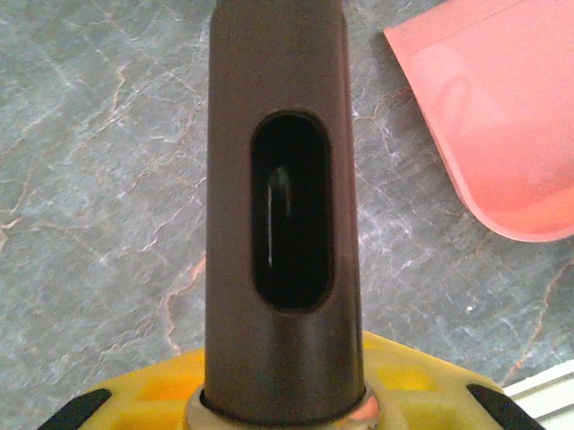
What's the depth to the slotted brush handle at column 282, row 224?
2.3 inches

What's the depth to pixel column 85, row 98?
6.7 inches

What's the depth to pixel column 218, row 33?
2.3 inches

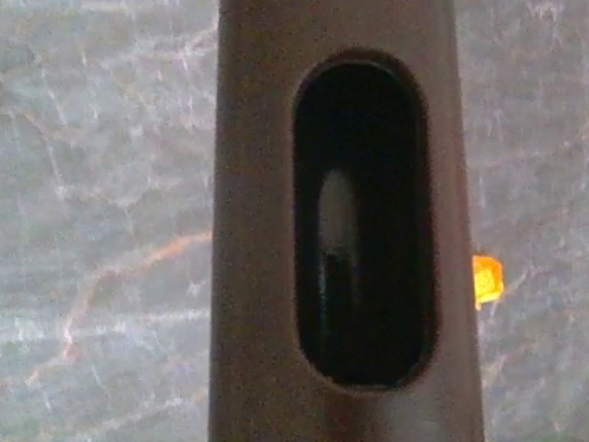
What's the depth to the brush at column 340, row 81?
2.4 inches

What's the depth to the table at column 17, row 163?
10.8 inches

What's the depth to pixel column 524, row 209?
16.8 inches

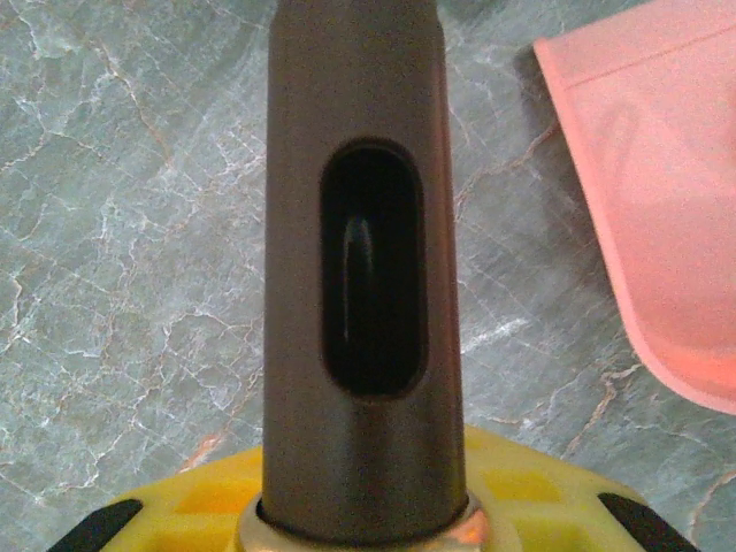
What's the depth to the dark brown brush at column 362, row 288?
2.3 inches

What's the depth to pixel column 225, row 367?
6.9 inches

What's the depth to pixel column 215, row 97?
5.8 inches

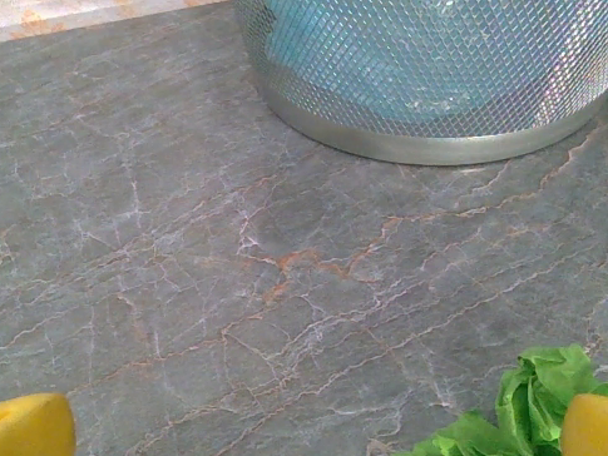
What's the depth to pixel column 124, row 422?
6.6 inches

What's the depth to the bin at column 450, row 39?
7.4 inches

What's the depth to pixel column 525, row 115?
8.6 inches

